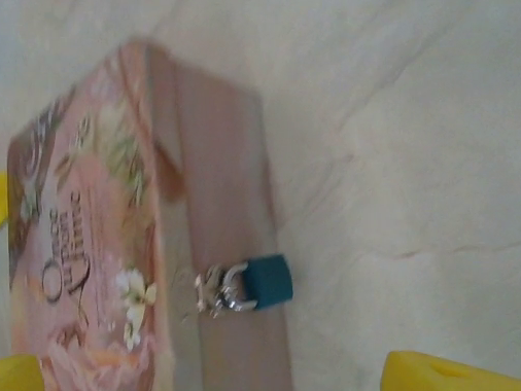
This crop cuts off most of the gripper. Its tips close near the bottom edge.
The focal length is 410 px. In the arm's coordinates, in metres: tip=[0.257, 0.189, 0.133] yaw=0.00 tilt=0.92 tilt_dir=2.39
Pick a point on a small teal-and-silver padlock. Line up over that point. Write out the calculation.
Small teal-and-silver padlock: at (258, 282)
Where the gripper would land: (401, 320)
Offset right in the image: about -0.055 m
Offset up in the image: about 0.018 m
Image right, in the arm's axes = (cos(yaw), sin(yaw)) = (cos(0.00), sin(0.00)) = (1.000, 0.000)
Image up, in the arm's axes = (-sin(yaw), cos(yaw)) = (0.000, 1.000)
Move = offset right * image right + offset up * image up = -0.055 * (1.000, 0.000) + 0.018 * (0.000, 1.000) = (-0.055, 0.018) m
New position = tip + move = (0.257, 0.189) + (-0.055, 0.018) = (0.202, 0.207) m
Length of the move = sqrt((-0.055)^2 + 0.018^2) = 0.058 m
Lined up to begin with (within 0.02 m)? 0.058 >= 0.02, so no
